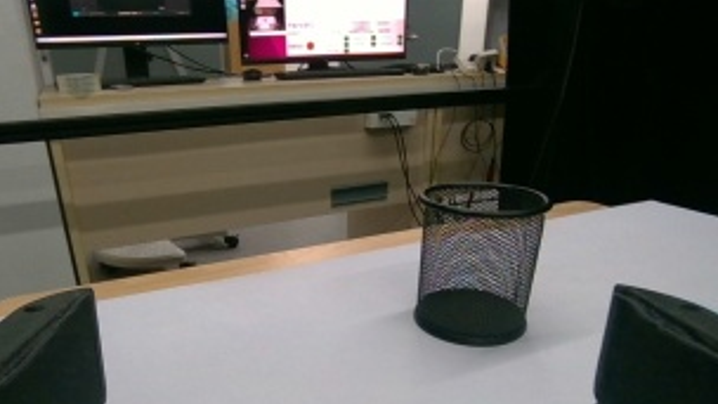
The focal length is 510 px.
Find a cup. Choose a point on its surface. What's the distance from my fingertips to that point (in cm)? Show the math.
Where the fingertips would meet: pixel (340, 303), depth ≈ 11.2 cm
Cup: pixel (482, 218), depth ≈ 32.3 cm
Ahead = object depth − fingertip depth = 32.3 − 11.2 = 21.1 cm
Right of the fingertips ≈ 11.0 cm
Down from the fingertips ≈ -4.1 cm
Total distance = √(ahead² + right² + down²) = √(21.1² + 11.0² + (-4.1)²) = 24.1 cm
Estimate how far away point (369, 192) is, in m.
1.699
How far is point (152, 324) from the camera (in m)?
0.407
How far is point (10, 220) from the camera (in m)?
1.307
